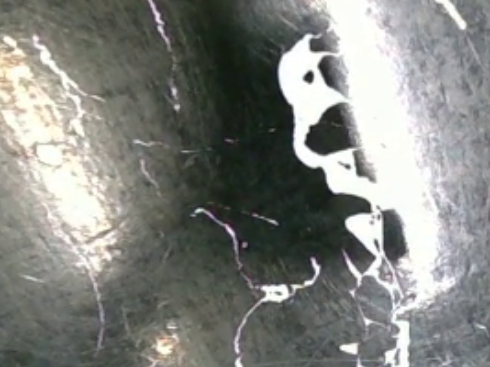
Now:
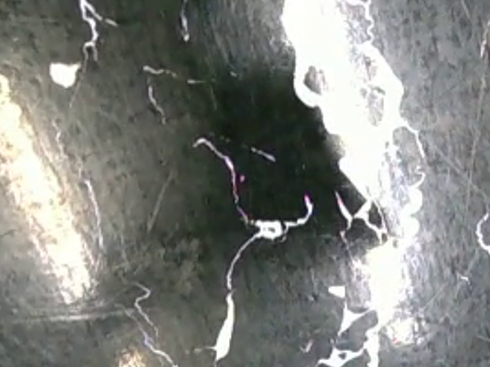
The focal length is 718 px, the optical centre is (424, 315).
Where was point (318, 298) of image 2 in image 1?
[330, 356]
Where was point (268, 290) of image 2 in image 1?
[278, 352]
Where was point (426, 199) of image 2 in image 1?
[440, 251]
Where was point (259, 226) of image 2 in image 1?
[265, 290]
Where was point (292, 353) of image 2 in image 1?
out of view
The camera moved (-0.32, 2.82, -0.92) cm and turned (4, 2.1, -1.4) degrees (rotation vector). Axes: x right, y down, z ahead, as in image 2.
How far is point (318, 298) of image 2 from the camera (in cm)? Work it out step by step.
In image 1: (330, 356)
Lens distortion: small
Corrected for the turn = (330, 356) rotated by (-4, -2.1, 1.4) degrees = (301, 404)
Disparity in y = 404 - 298 = 106 px
Pixels from centre = 404 - 315 = 89 px
Depth = (focal length × move down - pixels from centre × move ahead) / disparity = (718 × 2.82 - 89 × (-0.92)) / 106 = (2024.76 - (-81.88)) / 106 = 2106.64 / 106 = 19.9 cm
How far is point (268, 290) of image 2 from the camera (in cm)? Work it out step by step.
In image 1: (278, 352)
Lens distortion: small
Corrected for the turn = (278, 352) rotated by (-4, -2.1, 1.4) degrees = (248, 399)
Disparity in y = 399 - 290 = 109 px
Pixels from centre = 399 - 315 = 84 px
Depth = (focal length × move down - pixels from centre × move ahead) / disparity = (718 × 2.82 - 84 × (-0.92)) / 109 = (2024.76 - (-77.28)) / 109 = 2102.04 / 109 = 19.3 cm
